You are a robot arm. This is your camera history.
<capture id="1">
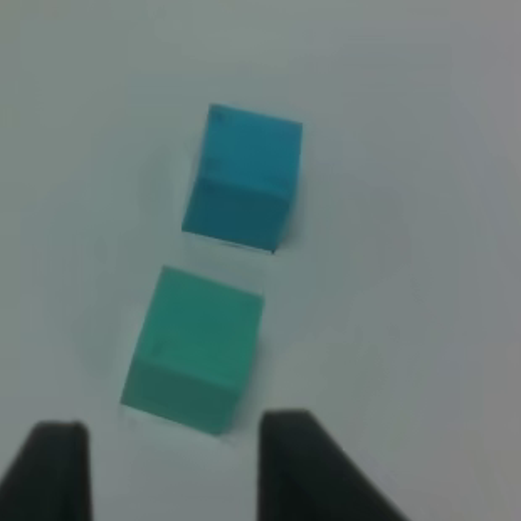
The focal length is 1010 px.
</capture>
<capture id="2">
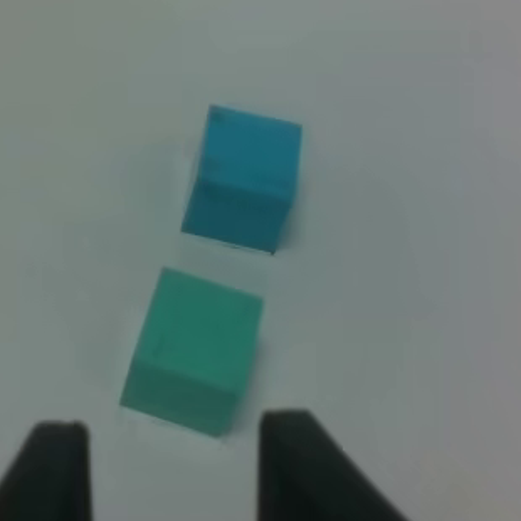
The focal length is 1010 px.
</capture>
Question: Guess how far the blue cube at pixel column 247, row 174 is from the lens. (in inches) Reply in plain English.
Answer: Seen from the camera, the blue cube at pixel column 247, row 174 lies at a depth of 16.0 in.

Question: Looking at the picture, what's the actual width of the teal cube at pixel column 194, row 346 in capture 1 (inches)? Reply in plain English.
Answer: The teal cube at pixel column 194, row 346 in capture 1 is approximately 1.6 in in width.

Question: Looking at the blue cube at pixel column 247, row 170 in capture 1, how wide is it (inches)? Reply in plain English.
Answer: Width-wise, the blue cube at pixel column 247, row 170 in capture 1 comes in at 1.6 in.

